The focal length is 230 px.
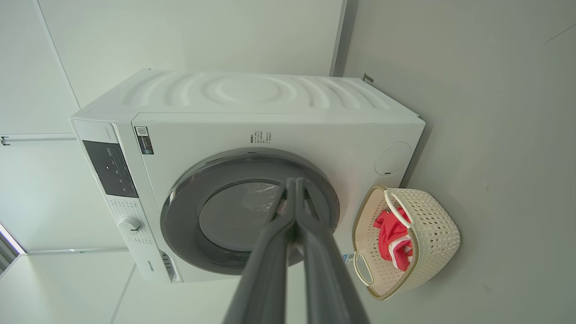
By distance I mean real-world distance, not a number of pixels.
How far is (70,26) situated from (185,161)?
27.99 inches

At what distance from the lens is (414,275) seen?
0.447m

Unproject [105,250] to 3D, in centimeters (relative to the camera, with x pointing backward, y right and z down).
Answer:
(-128.8, -104.9, 51.0)

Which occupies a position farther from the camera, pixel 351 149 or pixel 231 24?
pixel 231 24

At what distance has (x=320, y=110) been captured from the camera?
0.514 m

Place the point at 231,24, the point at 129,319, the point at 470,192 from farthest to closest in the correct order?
the point at 129,319 → the point at 231,24 → the point at 470,192

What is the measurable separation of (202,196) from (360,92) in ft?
1.652

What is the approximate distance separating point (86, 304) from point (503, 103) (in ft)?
5.552

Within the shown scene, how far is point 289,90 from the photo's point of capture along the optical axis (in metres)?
0.591

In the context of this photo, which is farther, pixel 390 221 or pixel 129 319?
pixel 129 319

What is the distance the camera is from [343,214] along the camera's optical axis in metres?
0.650

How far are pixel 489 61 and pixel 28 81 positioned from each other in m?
1.352

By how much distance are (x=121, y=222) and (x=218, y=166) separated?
0.944 ft

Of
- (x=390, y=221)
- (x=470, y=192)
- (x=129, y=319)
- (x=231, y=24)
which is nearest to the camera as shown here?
(x=470, y=192)

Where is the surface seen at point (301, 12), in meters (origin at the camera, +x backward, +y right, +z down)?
(-0.829, 0.044, -0.538)

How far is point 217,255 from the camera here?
0.668m

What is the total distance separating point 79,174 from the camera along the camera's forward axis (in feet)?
3.214

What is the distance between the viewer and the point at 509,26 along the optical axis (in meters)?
0.400

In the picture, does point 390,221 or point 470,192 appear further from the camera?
point 390,221

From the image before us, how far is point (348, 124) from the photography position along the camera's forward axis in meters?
0.486

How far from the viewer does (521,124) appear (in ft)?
1.253

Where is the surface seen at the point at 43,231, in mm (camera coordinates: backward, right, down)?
(-1121, -1264, 357)

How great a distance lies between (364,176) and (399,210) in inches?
4.47
